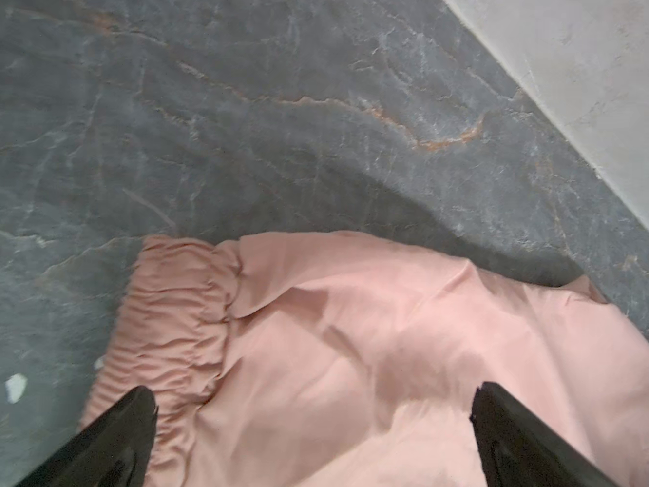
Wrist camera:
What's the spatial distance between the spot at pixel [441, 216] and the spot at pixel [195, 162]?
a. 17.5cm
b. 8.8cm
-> a
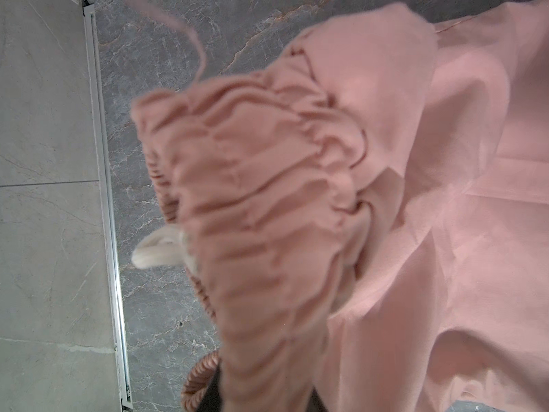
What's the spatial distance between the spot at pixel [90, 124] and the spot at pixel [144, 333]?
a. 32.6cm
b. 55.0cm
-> a
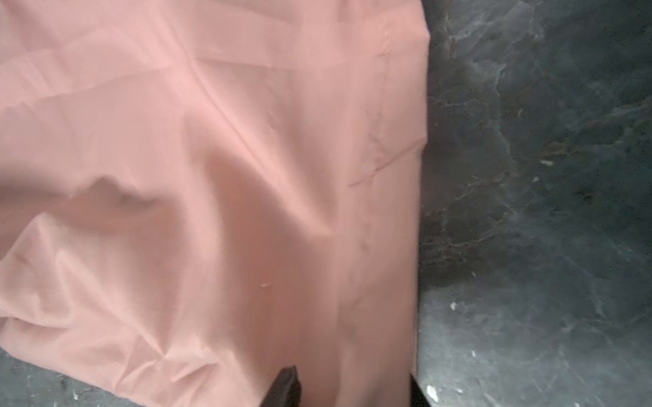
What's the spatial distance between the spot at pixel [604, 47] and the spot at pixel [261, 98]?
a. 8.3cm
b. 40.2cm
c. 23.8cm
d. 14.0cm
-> d
